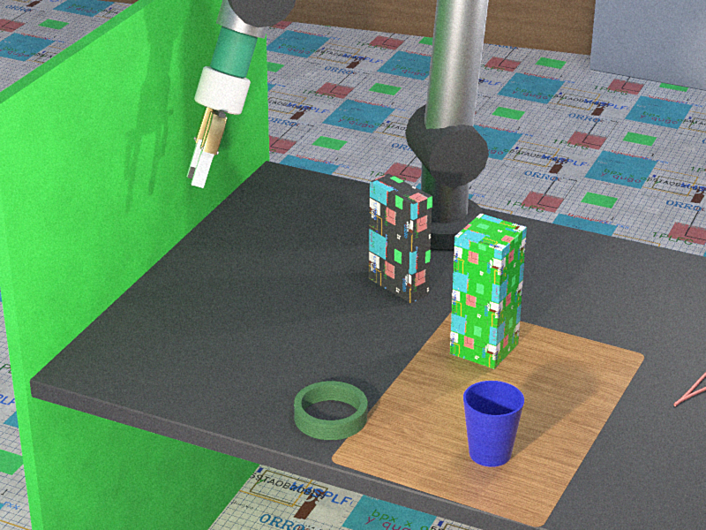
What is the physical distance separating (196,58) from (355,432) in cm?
65.8

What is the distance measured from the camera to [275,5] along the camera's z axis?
7.192 feet

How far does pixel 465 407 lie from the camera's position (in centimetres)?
193.1

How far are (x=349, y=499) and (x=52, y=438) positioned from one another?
77.8cm

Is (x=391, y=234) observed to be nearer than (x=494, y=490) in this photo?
No

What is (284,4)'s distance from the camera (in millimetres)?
2196

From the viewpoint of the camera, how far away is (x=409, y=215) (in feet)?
7.24

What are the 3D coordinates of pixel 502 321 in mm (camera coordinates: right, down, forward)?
(199, 75, 2111)

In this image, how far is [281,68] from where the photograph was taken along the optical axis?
4423 millimetres

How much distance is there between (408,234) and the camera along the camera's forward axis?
87.55 inches

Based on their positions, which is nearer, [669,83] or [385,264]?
[385,264]

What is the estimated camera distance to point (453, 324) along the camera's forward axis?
2140 mm

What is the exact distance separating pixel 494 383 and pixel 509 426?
67 mm

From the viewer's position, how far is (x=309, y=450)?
1985mm

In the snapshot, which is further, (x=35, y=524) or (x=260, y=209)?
(x=260, y=209)

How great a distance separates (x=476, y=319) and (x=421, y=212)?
18.7 cm

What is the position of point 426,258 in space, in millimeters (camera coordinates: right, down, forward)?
(105, -9, 2259)
